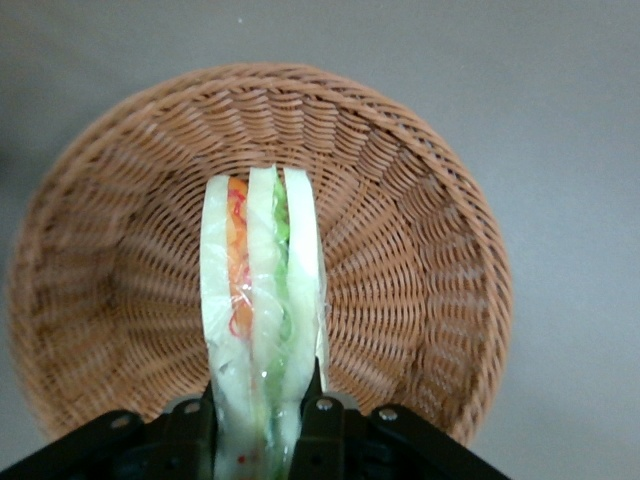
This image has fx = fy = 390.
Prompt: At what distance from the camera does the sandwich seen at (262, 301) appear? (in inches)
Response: About 5.1 in.

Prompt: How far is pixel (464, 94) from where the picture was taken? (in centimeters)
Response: About 26.8 cm.

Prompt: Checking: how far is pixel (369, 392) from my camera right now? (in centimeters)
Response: About 27.5 cm.

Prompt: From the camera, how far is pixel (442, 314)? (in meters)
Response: About 0.261 m.

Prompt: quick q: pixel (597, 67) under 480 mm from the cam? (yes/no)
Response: Yes.

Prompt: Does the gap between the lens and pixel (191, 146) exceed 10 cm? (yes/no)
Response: Yes.

